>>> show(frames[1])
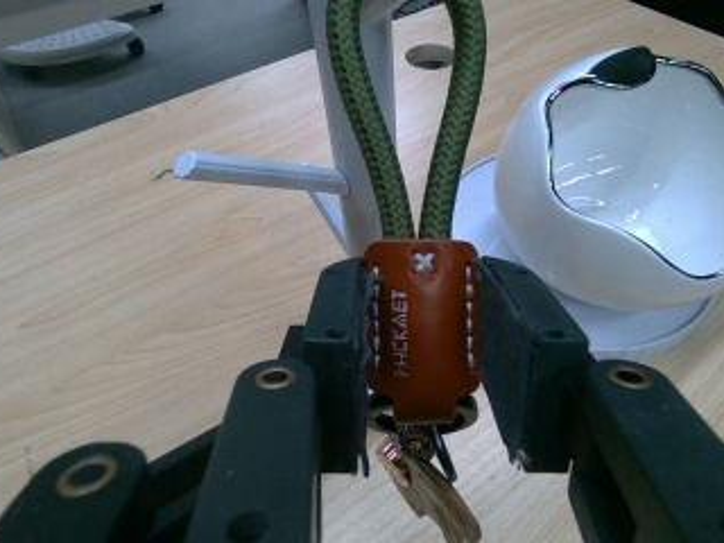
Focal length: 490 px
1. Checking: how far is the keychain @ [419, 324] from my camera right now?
9.4 centimetres
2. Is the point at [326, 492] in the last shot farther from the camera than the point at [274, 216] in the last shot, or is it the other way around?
the point at [274, 216] in the last shot
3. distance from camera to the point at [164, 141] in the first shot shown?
40.0 centimetres
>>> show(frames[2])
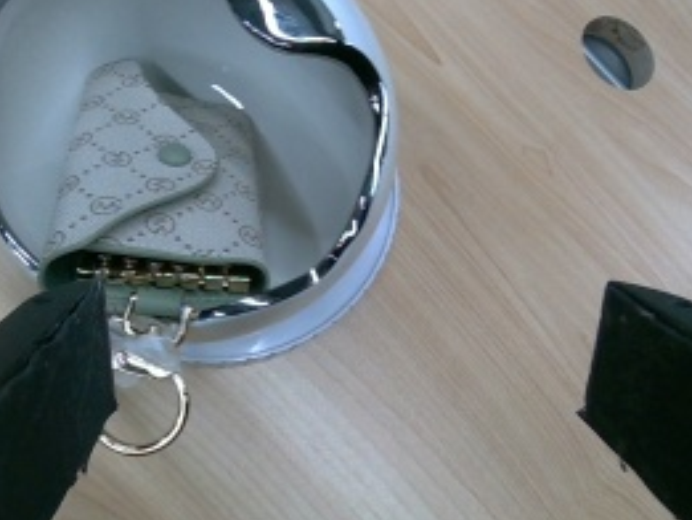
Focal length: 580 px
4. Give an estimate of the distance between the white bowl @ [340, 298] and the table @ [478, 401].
8.3 centimetres
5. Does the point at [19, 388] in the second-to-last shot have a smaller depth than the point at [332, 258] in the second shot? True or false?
false
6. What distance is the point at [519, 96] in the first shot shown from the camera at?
41.6 centimetres
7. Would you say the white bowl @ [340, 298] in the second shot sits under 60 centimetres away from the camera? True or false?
true
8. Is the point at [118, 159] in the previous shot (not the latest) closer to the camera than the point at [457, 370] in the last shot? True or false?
false
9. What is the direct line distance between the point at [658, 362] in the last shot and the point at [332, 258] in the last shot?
9.7 centimetres
